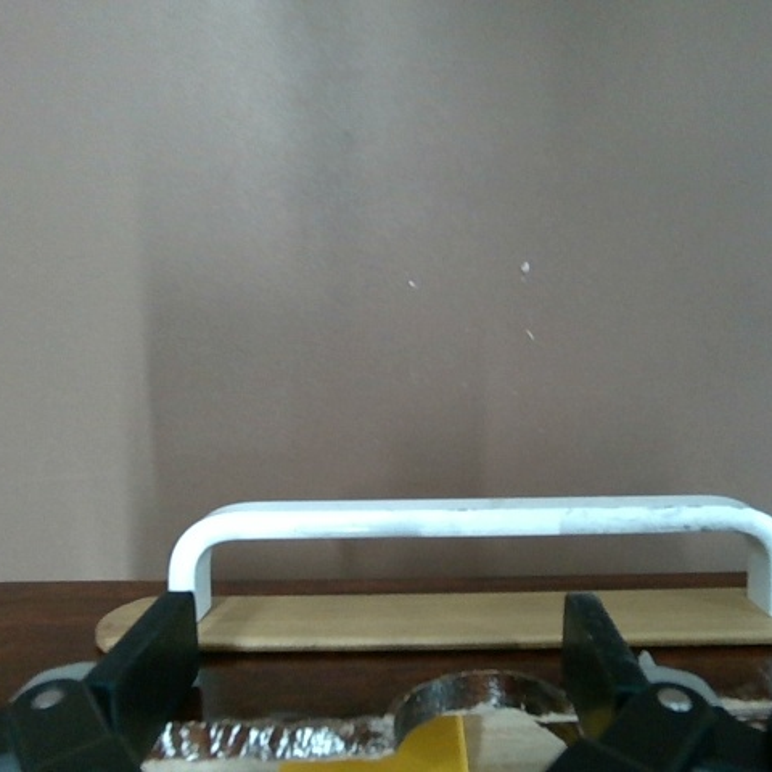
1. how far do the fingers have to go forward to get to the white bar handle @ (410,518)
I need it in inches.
0.4 inches
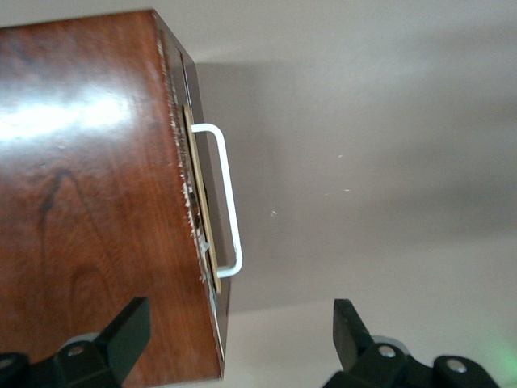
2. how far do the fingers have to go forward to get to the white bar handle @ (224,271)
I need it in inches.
7.6 inches
